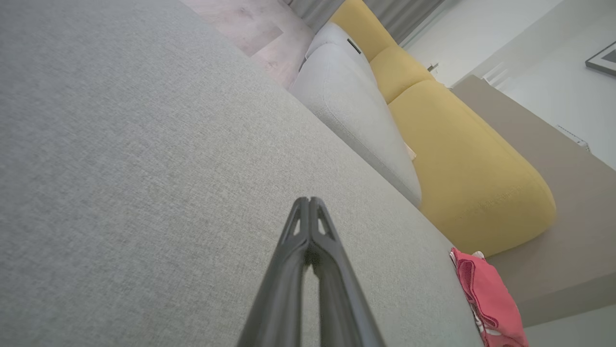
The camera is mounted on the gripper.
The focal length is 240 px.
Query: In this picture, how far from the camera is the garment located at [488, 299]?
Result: roughly 0.443 m
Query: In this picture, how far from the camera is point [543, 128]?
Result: roughly 1.031 m
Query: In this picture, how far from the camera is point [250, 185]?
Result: roughly 0.220 m
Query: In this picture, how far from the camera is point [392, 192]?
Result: roughly 0.494 m
